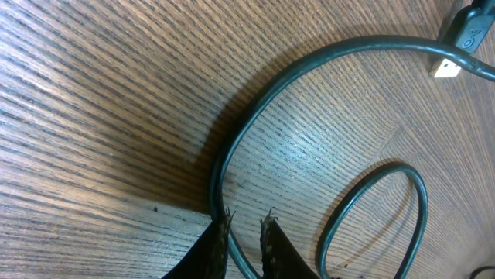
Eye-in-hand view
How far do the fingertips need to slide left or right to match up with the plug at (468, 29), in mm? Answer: 103 millimetres right.
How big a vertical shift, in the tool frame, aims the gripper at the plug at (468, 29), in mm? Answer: 67 millimetres up.
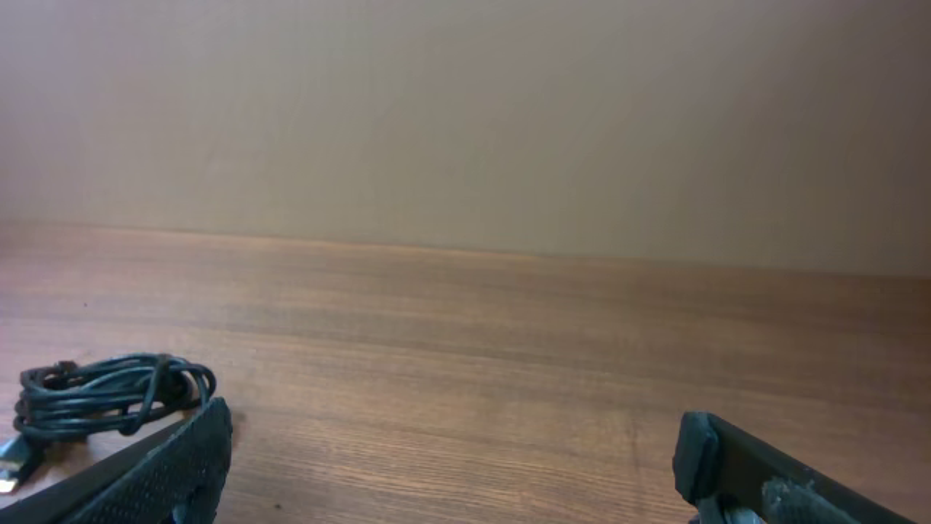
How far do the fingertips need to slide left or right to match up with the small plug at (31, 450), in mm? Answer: 287 millimetres left.
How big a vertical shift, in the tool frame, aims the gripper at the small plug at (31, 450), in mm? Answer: 173 millimetres down.
